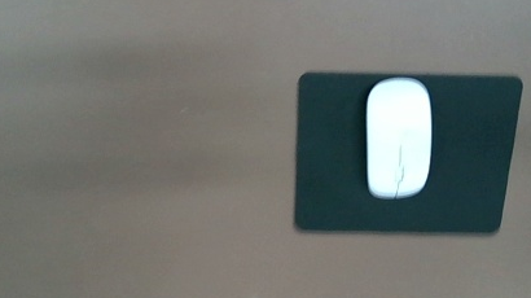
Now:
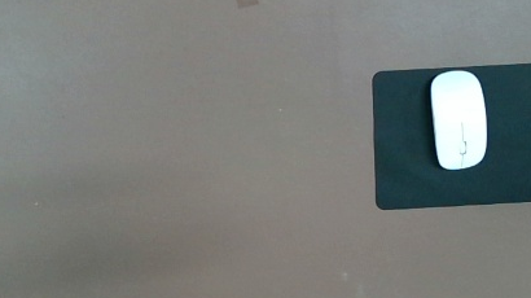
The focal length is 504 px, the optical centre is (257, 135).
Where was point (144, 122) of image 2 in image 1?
[20, 112]
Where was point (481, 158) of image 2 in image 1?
[420, 186]
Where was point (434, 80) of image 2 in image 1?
[373, 89]
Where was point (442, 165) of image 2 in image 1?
[373, 190]
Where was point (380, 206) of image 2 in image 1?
[299, 226]
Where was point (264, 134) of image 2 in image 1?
[164, 136]
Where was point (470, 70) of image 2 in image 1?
[420, 79]
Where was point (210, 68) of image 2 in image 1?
[98, 53]
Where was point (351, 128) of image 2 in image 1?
[269, 138]
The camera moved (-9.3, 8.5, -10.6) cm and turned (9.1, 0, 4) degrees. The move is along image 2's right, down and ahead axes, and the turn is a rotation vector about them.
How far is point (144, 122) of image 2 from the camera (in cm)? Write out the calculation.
Same point in image 1: (20, 112)
Lens distortion: small
Without the rotation = (20, 112) rotated by (-9.1, 0, -4) degrees = (20, 209)
Parallax in x = 20 - 144 = -124 px
Pixels from centre = 20 - 257 = -237 px
Depth = (focal length * move right - pixels from centre * move ahead) / parallax = (504 * (-9.3) - (-237) * (-10.6)) / (-124) = (-4687.2 - 2512.2) / (-124) = -7199.4 / (-124) = 58.1 cm
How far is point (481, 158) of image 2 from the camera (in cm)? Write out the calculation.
Same point in image 1: (420, 186)
Lens distortion: small
Without the rotation = (420, 186) rotated by (-9.1, 0, -4) degrees = (431, 257)
Parallax in y = 257 - 158 = 99 px
Pixels from centre = 257 - 135 = 122 px
Depth = (focal length * move down - pixels from centre * move ahead) / parallax = (504 * 8.5 - 122 * (-10.6)) / 99 = (4284 - (-1293.2)) / 99 = 5577.2 / 99 = 56.3 cm
